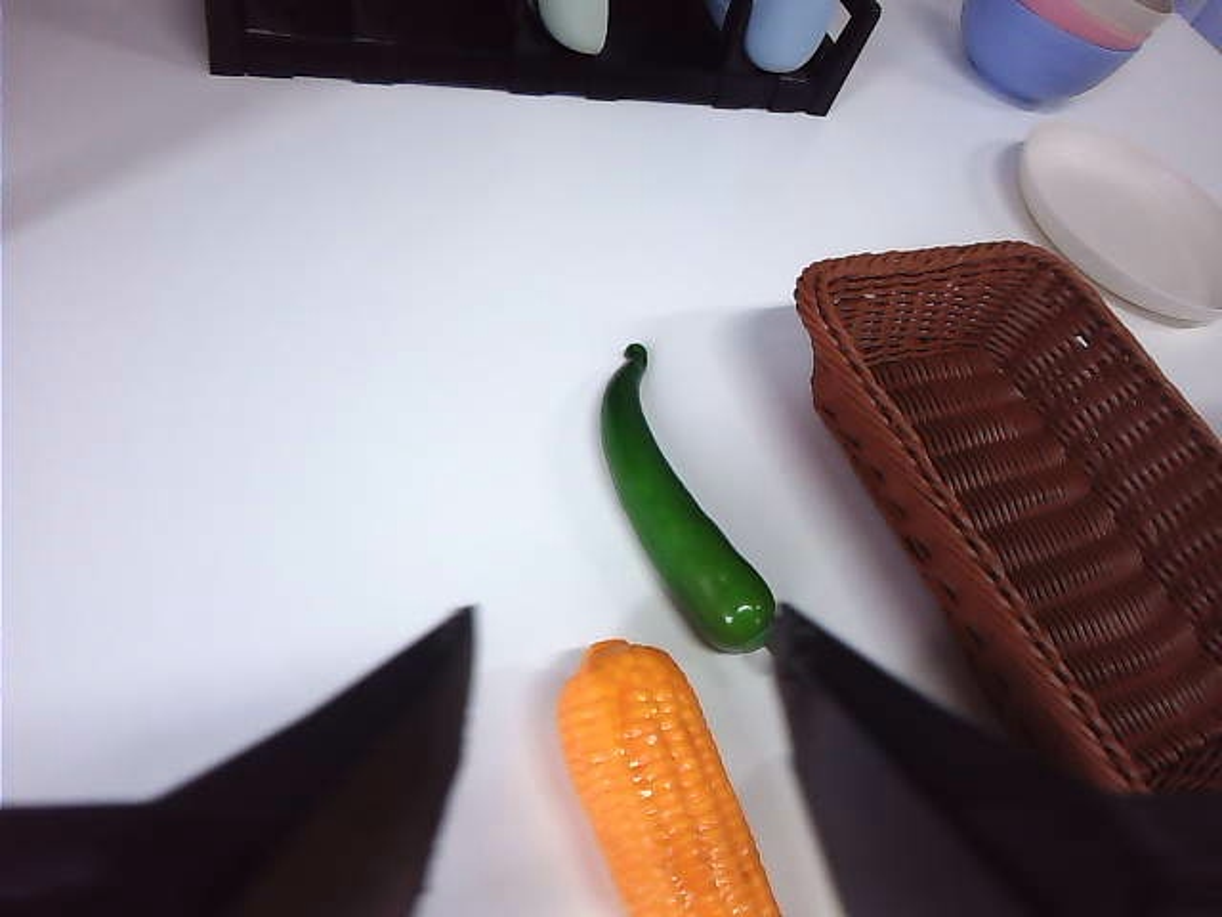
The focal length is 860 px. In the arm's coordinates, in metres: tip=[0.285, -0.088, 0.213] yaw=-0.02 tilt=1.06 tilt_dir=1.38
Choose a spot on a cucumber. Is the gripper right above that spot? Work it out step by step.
Cucumber: at (676, 516)
Spot straight below the gripper: (454, 909)
Error right in the image ≈ 0.068 m
Error up in the image ≈ 0.139 m
Image right, in the arm's axes = (cos(yaw), sin(yaw)) = (cos(-0.02), sin(-0.02)) = (1.000, -0.020)
Image up, in the arm's axes = (-sin(yaw), cos(yaw)) = (0.020, 1.000)
Move = error right × image right + error up × image up = 0.068 × (1.000, -0.020) + 0.139 × (0.020, 1.000) = (0.071, 0.138) m
Target = tip + move = (0.285, -0.088) + (0.071, 0.138) = (0.356, 0.050) m
Length of the move = √(0.071² + 0.138²) = 0.155 m
Lined up (within 0.02 m)? 0.155 ≥ 0.02, so no
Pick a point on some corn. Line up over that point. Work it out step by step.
Corn: at (659, 784)
Spot straight below the gripper: (454, 909)
Error right in the image ≈ 0.052 m
Error up in the image ≈ 0.027 m
Image right, in the arm's axes = (cos(yaw), sin(yaw)) = (cos(-0.02), sin(-0.02)) = (1.000, -0.020)
Image up, in the arm's axes = (-sin(yaw), cos(yaw)) = (0.020, 1.000)
Move = error right × image right + error up × image up = 0.052 × (1.000, -0.020) + 0.027 × (0.020, 1.000) = (0.053, 0.026) m
Target = tip + move = (0.285, -0.088) + (0.053, 0.026) = (0.338, -0.062) m
Length of the move = √(0.053² + 0.026²) = 0.059 m
Lined up before the move (within 0.02 m)? 0.059 ≥ 0.02, so no
